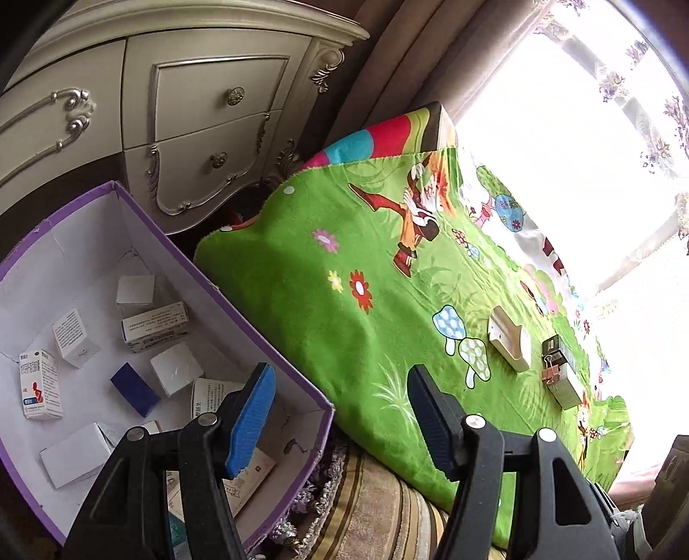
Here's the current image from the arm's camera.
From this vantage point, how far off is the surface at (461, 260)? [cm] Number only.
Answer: 34.7
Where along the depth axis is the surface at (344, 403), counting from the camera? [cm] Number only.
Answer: 17.5
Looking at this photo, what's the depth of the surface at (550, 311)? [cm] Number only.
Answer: 45.7
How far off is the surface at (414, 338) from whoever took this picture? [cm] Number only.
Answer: 23.3
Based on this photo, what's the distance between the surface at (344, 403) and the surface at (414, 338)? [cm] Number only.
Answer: 9.4
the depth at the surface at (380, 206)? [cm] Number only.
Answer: 27.8
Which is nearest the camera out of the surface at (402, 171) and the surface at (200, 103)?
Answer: surface at (200, 103)
